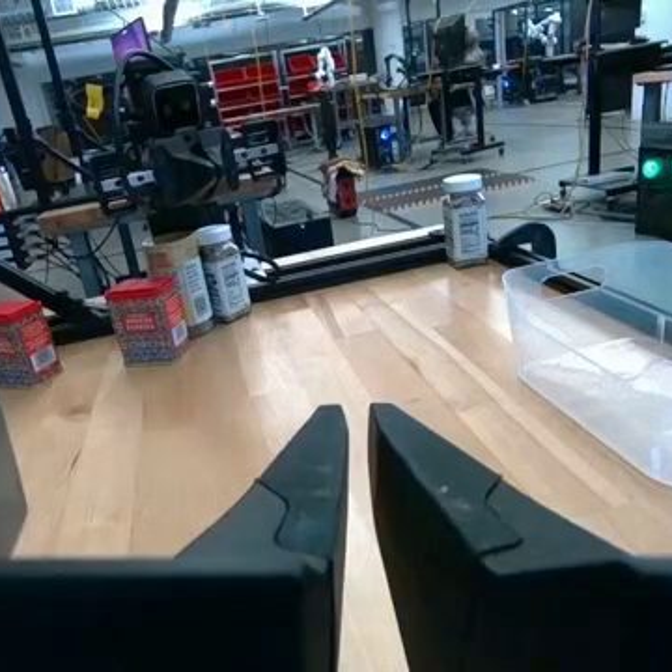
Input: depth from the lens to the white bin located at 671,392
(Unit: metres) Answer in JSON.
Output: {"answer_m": 0.312}
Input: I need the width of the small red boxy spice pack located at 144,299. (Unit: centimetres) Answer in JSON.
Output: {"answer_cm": 7.4}
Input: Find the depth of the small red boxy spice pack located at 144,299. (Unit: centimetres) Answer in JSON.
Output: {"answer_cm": 60.0}
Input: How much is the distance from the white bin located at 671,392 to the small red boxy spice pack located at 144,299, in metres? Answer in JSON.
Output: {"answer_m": 0.450}
